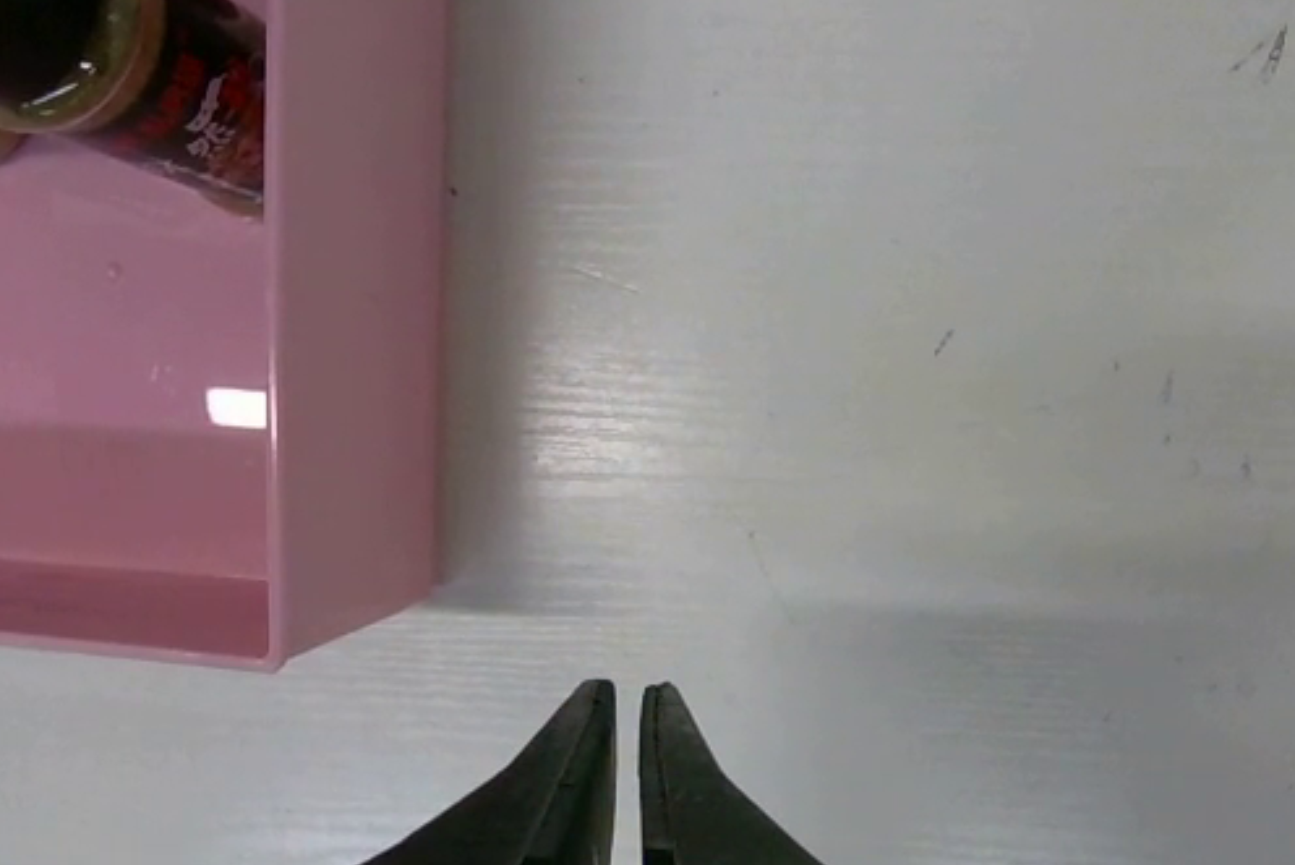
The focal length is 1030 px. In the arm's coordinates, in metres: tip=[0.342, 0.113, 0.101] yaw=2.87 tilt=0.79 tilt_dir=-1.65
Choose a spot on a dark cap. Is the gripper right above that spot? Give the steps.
Dark cap: pixel (1, 27)
Where the gripper would land: (711, 622)
Offset right in the image: about -0.082 m
Offset up in the image: about 0.093 m
Image right, in the arm's axes = (cos(yaw), sin(yaw)) = (cos(2.87), sin(2.87)) = (-0.963, 0.268)
Image up, in the arm's axes = (-sin(yaw), cos(yaw)) = (-0.268, -0.963)
Move = offset right * image right + offset up * image up = -0.082 * (-0.963, 0.268) + 0.093 * (-0.268, -0.963) = (0.054, -0.112) m
Target = tip + move = (0.342, 0.113) + (0.054, -0.112) = (0.396, 0.001) m
Distance to move = sqrt(0.054^2 + (-0.112)^2) = 0.124 m
Lined up (within 0.02 m)? 0.124 >= 0.02, so no
